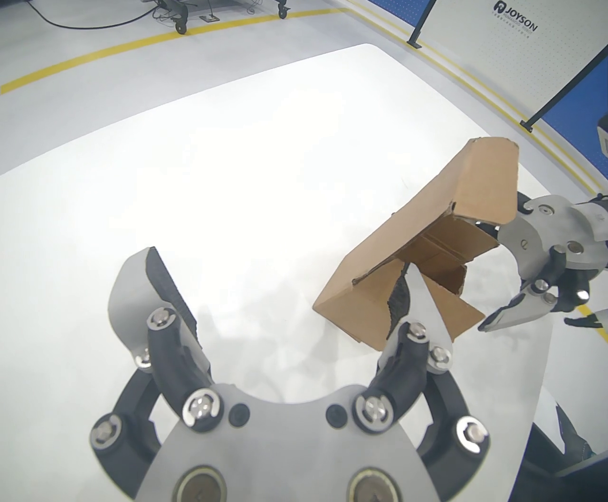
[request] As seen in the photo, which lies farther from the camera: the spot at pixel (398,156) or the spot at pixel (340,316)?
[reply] spot at pixel (398,156)
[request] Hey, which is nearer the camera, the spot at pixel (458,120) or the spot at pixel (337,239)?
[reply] spot at pixel (337,239)
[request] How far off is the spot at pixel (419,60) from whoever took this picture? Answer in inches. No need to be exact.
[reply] 81
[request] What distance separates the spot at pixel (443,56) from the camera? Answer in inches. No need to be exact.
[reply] 82
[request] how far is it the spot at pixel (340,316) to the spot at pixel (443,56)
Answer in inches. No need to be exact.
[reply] 124
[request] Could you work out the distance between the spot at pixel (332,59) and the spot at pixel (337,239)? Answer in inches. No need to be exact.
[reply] 16
